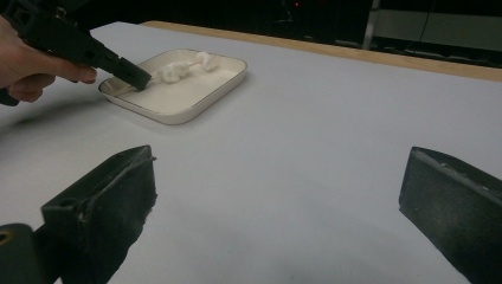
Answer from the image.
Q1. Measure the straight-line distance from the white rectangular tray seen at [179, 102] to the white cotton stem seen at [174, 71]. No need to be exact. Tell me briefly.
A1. Around 7 cm.

